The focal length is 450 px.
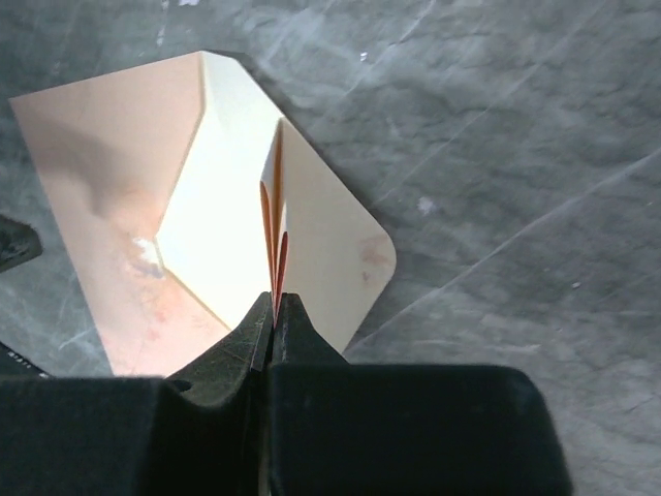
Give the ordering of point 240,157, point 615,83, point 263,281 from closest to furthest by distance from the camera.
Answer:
point 615,83 → point 240,157 → point 263,281

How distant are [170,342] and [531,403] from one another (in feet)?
0.738

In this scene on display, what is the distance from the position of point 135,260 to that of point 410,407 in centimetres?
21.0

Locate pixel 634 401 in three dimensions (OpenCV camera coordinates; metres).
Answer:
(0.108, 0.055, 0.166)

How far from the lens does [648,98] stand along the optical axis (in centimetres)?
12.8

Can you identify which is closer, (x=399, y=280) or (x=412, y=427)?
(x=412, y=427)

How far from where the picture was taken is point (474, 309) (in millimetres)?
171

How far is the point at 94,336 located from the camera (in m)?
0.254

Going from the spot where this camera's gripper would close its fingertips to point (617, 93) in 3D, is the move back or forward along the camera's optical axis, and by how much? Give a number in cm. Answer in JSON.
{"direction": "back", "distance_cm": 1.9}

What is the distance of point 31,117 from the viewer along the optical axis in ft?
0.658

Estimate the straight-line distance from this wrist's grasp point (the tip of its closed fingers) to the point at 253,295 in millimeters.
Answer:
55

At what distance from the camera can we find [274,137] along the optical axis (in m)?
0.162

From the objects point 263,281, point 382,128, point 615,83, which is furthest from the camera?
point 263,281

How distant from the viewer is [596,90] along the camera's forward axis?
13.1cm

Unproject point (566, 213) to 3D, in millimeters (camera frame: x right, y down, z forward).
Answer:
(75, -11, 147)

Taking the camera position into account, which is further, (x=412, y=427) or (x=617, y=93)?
(x=617, y=93)

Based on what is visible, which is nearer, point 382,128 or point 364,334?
point 382,128

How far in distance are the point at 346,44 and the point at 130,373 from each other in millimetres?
215

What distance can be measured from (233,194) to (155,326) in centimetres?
9.5

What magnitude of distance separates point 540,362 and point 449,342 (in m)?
0.033

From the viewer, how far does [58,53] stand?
7.15 inches

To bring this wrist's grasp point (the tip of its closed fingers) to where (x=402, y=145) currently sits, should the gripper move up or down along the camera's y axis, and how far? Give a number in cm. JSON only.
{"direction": "up", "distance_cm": 5.3}

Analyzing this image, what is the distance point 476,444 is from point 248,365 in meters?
0.059

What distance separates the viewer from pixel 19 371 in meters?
0.300

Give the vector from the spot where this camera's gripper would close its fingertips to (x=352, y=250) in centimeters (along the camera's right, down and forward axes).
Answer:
(2.5, -1.7, 2.6)

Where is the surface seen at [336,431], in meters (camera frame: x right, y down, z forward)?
(0.000, 0.013, 0.031)

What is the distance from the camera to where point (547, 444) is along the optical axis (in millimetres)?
32
